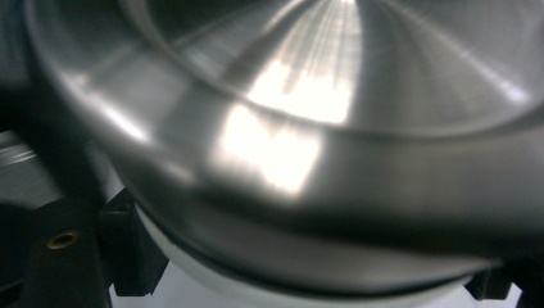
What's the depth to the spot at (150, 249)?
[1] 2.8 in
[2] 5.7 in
1
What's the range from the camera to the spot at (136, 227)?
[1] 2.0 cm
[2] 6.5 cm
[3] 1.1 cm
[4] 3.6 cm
2
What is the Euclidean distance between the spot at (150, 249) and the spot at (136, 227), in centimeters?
0.9 cm
